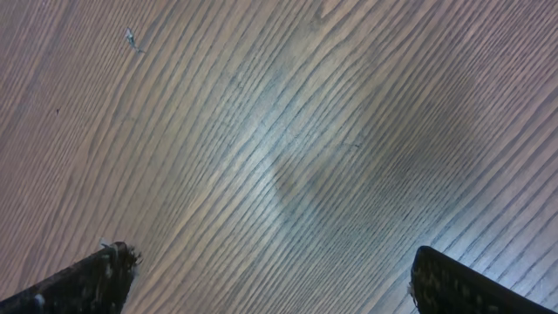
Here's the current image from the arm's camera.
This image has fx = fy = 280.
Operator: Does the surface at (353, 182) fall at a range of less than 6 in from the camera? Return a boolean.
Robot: False
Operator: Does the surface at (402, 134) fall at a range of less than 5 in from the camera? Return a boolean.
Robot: False
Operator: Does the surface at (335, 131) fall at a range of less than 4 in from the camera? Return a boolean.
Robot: False
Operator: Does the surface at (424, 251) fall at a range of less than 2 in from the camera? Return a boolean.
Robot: False
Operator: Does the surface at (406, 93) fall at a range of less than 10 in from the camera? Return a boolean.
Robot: True
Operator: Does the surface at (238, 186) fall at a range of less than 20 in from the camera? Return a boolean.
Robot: True
